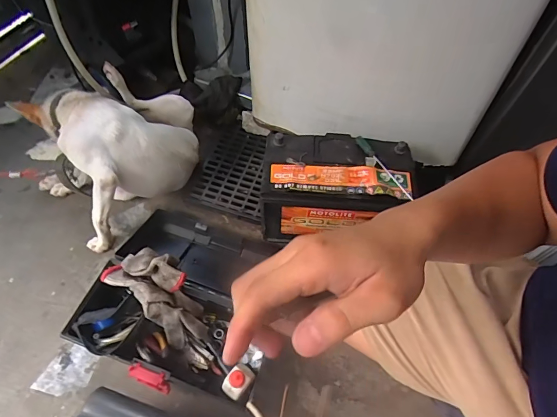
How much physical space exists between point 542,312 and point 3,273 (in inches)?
39.91

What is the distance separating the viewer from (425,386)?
509 mm

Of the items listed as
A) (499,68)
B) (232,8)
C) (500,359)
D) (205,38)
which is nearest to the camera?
(500,359)

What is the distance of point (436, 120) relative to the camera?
2.603ft

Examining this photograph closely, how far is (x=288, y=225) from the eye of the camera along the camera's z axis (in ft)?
2.58

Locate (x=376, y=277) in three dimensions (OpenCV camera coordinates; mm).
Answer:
(61, 43, 230)

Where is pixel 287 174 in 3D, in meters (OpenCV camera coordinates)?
(0.018, -0.066, 0.711)

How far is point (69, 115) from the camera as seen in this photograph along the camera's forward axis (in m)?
0.75

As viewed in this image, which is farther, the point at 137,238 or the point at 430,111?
the point at 137,238

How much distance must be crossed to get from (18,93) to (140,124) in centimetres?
74.5

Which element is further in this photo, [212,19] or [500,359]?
[212,19]

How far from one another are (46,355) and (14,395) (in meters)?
0.08

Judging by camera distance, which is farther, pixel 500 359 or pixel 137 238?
pixel 137 238

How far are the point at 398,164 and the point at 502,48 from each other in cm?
27.1

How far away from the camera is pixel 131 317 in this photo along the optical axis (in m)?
0.71

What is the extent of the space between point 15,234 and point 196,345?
552 millimetres

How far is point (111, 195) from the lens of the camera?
0.76 m

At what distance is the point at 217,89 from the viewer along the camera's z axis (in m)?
1.04

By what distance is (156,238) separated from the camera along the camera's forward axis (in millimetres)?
887

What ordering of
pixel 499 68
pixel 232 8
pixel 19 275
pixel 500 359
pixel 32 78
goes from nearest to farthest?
pixel 500 359 → pixel 499 68 → pixel 19 275 → pixel 232 8 → pixel 32 78

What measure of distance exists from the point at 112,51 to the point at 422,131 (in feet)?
2.75

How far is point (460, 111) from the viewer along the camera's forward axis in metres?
0.77

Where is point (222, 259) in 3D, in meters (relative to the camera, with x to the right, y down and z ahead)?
(-0.131, 0.118, 0.854)
